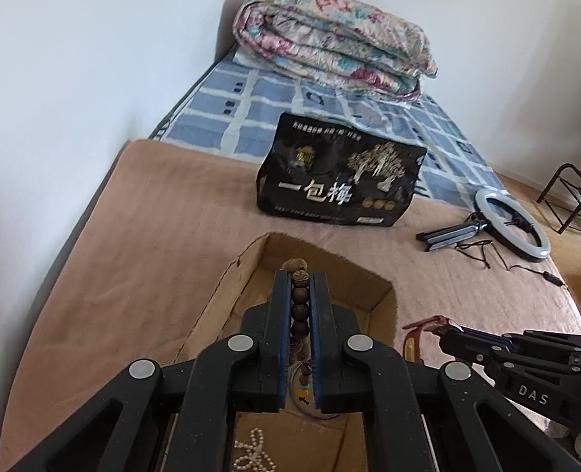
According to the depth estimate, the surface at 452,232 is 52.9 centimeters from the camera.
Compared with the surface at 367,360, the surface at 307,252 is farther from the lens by 28.8 centimeters.
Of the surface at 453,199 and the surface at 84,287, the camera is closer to the surface at 84,287.
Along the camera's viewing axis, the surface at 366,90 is 103.2 centimeters out.
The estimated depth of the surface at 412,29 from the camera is 86.1 centimeters.
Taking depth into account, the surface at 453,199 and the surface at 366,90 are 57.5 centimeters apart.
